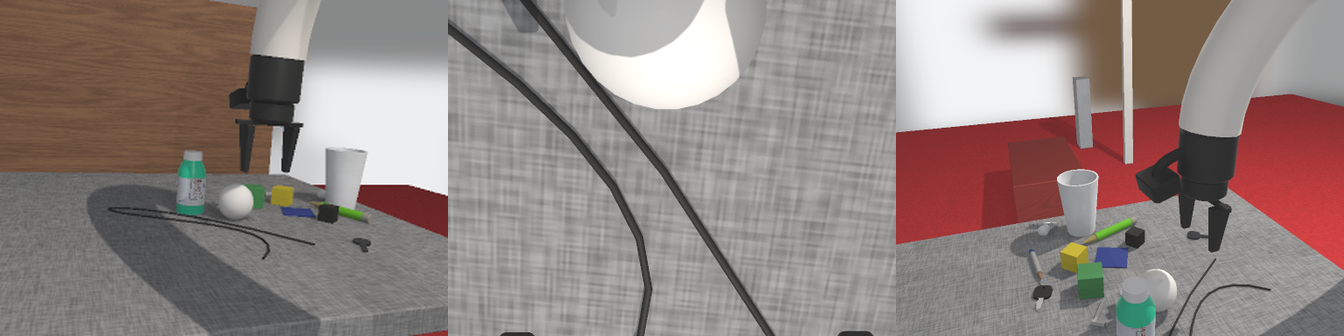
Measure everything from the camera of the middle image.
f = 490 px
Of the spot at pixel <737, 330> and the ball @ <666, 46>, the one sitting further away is the spot at pixel <737, 330>.
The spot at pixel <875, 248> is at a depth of 18.7 cm.
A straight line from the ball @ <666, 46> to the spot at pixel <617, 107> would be 6.3 cm long.
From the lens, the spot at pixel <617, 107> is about 17.6 cm away.
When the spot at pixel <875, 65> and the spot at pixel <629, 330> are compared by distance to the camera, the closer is the spot at pixel <875, 65>.
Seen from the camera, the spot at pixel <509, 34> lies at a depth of 17.1 cm.
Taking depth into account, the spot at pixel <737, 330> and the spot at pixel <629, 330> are 4.4 cm apart.
